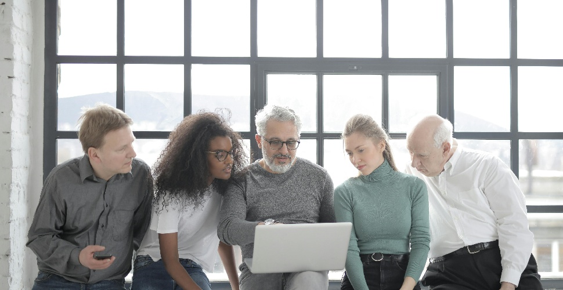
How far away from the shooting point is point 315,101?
9.63ft

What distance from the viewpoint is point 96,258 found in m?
2.04

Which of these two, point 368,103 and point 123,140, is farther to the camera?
point 368,103

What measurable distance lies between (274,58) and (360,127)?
2.81 feet

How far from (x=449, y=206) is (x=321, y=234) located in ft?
2.83

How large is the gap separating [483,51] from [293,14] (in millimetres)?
1179

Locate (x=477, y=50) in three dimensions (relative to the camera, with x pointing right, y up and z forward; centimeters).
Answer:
(119, 57, 298)

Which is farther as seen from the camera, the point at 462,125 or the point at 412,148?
the point at 462,125

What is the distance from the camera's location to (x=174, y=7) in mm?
2930

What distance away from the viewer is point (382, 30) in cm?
292

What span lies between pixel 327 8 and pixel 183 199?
1.47 meters

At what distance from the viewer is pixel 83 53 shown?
2.89 meters

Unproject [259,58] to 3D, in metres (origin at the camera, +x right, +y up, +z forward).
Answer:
(-0.13, 0.50, 2.88)

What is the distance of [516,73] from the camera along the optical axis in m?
2.97

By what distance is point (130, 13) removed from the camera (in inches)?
114

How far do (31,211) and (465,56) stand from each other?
2.70m

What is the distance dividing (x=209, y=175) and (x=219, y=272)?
96 centimetres

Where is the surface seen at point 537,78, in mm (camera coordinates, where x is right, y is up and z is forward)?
(1573, 413, 3021)

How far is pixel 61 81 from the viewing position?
289 centimetres

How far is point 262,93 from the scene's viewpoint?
9.41 ft

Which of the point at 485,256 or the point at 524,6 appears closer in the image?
the point at 485,256
